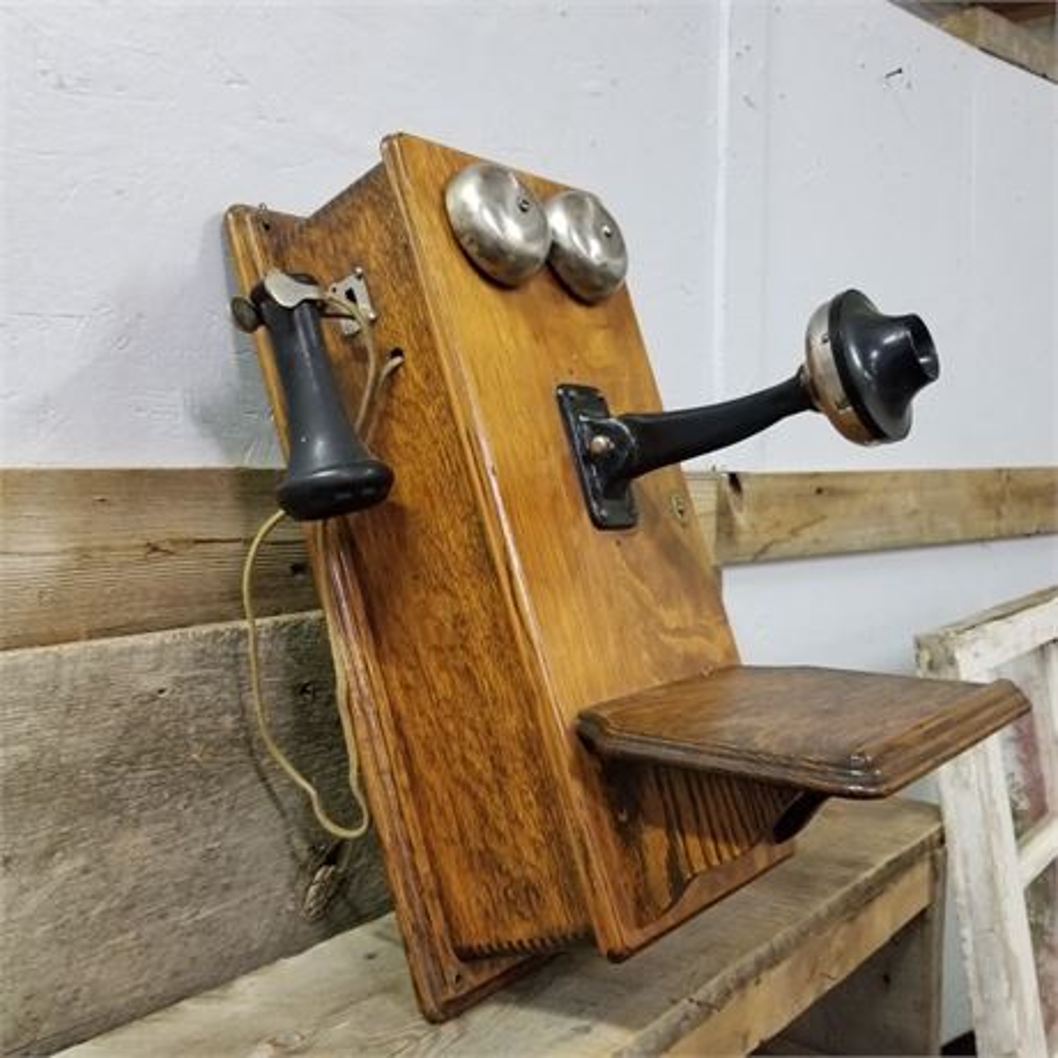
The width of the metal bell near (497, 221) is 2.8 inches.
The distance between the camera and the black handle near (829, 382) comes out to 32.5 inches.
Measured end to end, the metal bracket near (594, 458) is approximately 3.5 inches.
